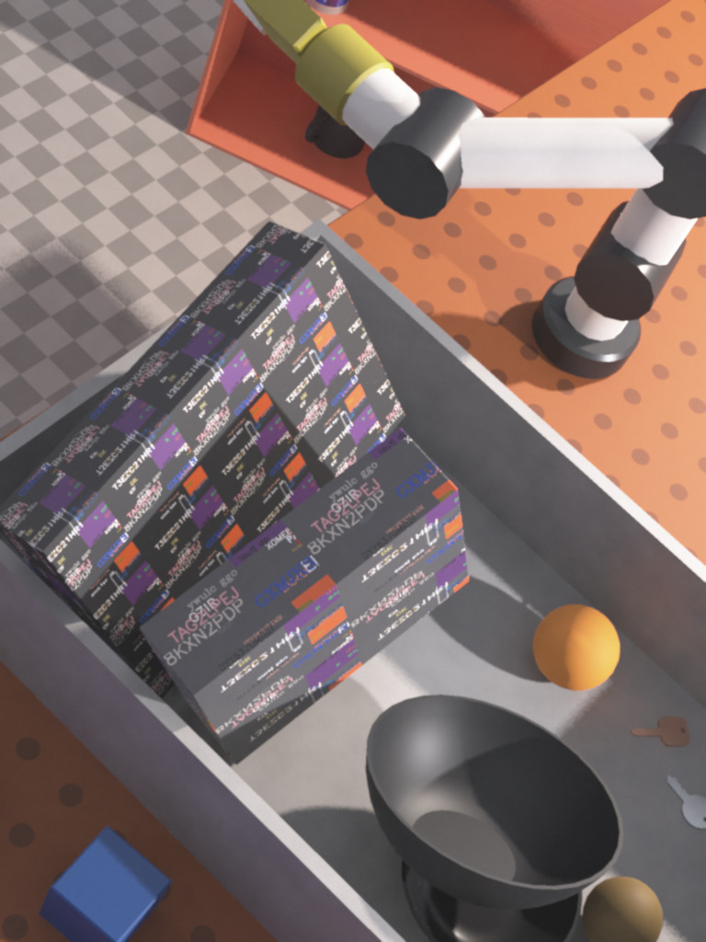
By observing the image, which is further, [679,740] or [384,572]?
[679,740]

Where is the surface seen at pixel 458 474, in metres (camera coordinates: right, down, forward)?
(0.086, 0.003, 1.435)

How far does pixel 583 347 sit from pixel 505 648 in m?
0.295

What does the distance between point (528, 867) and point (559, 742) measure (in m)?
0.092

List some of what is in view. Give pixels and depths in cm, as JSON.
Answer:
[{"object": "ball", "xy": [622, 912], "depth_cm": 121.9}, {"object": "box", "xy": [205, 442], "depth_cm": 116.8}]

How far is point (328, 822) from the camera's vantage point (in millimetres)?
1251

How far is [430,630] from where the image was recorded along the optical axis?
1.359 metres

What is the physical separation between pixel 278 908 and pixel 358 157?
5.977ft

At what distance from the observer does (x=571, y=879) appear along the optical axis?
3.884ft

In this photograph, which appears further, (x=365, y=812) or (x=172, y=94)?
(x=172, y=94)

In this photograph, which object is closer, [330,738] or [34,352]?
[330,738]

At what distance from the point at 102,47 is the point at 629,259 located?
158.1 centimetres

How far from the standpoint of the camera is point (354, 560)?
1.123 metres

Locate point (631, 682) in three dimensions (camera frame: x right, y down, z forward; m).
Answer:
(0.220, 0.167, 1.386)

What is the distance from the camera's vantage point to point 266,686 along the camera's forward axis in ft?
3.839

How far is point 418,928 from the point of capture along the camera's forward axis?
1.229 metres

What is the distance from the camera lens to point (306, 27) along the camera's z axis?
136.1 centimetres

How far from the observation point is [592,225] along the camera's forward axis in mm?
1643
